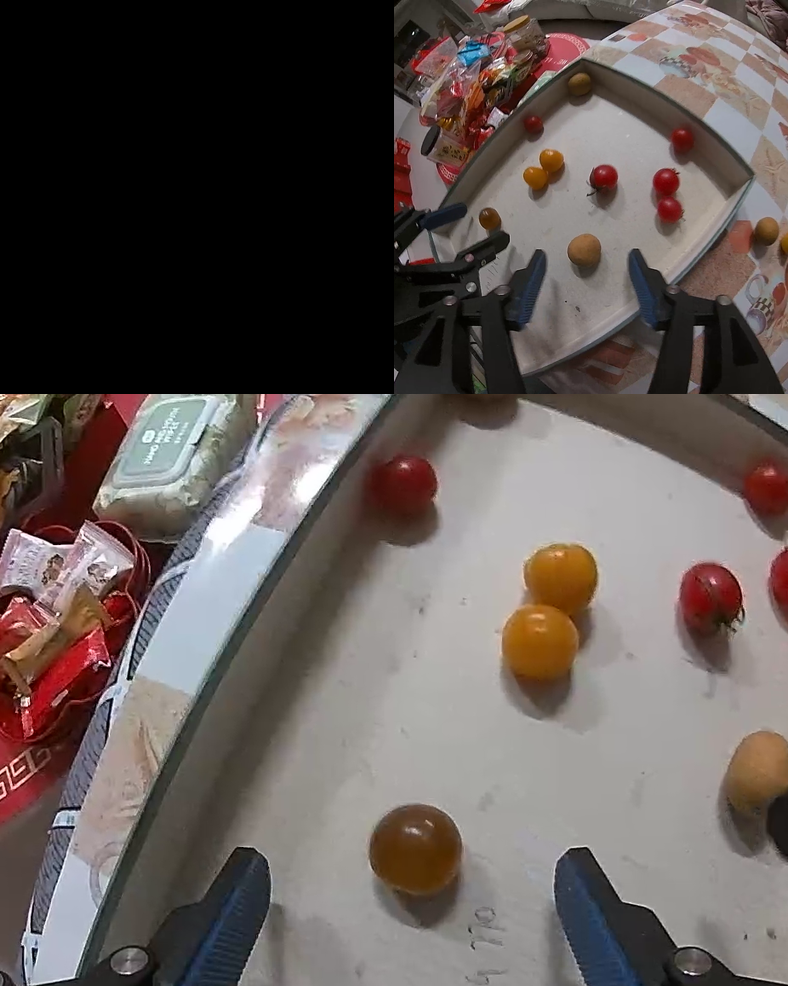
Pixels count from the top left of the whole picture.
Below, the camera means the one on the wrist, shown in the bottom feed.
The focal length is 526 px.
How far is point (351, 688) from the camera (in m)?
0.15
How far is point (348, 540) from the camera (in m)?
0.16
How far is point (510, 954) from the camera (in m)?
0.13
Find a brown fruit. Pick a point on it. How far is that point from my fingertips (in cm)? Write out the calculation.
Where the fingertips would meet: at (410, 855), depth ≈ 13.1 cm
Brown fruit: at (414, 848), depth ≈ 11.9 cm
Ahead = object depth − fingertip depth = 11.9 − 13.1 = -1.2 cm
Right of the fingertips ≈ 0.1 cm
Down from the fingertips ≈ -0.5 cm
Straight-line distance = √(ahead² + right² + down²) = √((-1.2)² + 0.1² + (-0.5)²) = 1.3 cm
